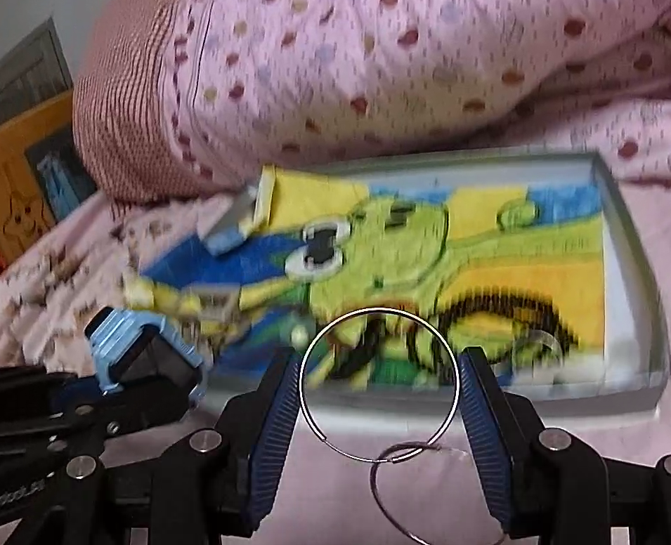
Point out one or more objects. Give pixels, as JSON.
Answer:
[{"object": "thin silver hoop", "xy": [315, 412]}]

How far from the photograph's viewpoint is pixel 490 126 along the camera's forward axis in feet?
1.301

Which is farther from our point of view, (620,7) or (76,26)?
(76,26)

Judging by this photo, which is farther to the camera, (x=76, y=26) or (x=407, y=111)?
(x=76, y=26)

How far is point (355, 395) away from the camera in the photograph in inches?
8.37

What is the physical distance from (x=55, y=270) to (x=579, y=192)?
1.941 ft

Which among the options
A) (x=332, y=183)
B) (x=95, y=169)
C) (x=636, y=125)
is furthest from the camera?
(x=95, y=169)

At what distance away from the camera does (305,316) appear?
1.006ft

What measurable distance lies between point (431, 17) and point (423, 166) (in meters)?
0.140

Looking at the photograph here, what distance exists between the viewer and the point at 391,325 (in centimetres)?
27.6

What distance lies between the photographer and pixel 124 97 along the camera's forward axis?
47.5cm

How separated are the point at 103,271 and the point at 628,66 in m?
0.611

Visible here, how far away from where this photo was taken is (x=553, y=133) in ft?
1.160

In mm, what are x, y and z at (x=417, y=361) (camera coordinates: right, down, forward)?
(47, 53, 247)

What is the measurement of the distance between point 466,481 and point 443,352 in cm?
8.4

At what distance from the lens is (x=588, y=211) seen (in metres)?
0.298

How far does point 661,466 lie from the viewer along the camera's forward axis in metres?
0.058

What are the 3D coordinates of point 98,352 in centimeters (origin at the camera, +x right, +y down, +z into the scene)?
(-10.4, 3.5, 16.6)
